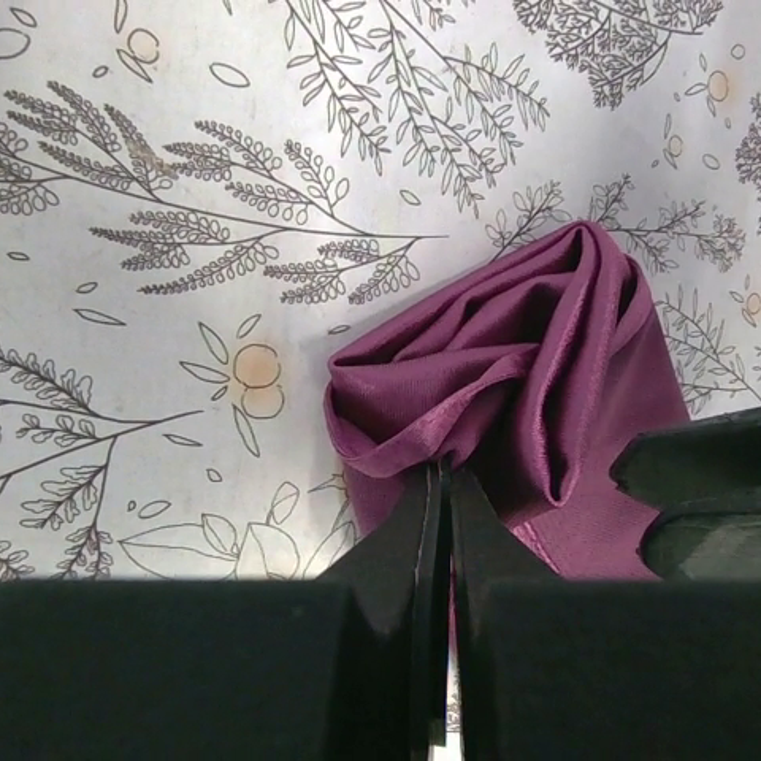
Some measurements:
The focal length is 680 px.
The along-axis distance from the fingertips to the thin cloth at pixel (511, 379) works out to 2 cm.
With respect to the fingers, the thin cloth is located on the right.
